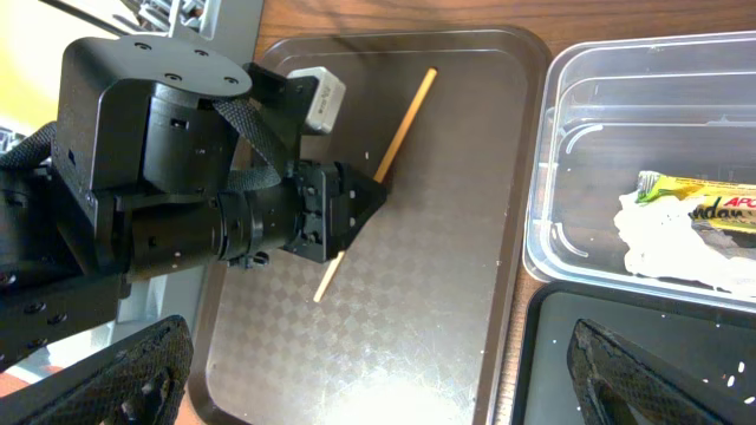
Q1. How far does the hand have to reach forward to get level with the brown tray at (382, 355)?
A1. Only counting the approach direction, the brown tray is forward of the fingertip plane by 175mm.

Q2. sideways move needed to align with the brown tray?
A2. Taken left-right from the claw, the brown tray is located 5mm to the right.

